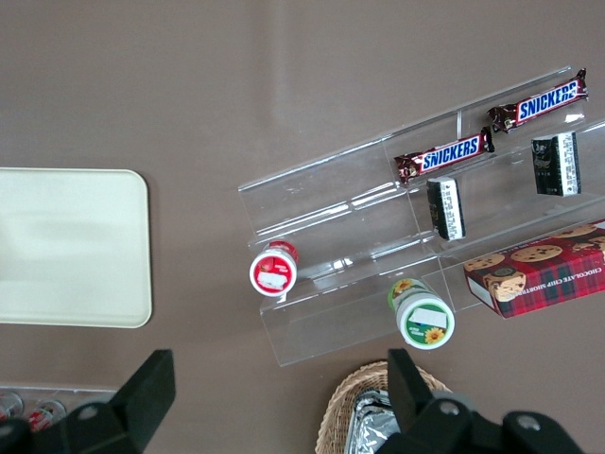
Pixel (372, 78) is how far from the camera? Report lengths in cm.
54.4
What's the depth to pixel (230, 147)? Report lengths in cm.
56.9
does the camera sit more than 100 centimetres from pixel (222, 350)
No
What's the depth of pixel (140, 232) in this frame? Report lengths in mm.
596
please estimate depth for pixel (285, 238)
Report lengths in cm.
57.6
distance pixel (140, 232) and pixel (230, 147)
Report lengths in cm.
19.8
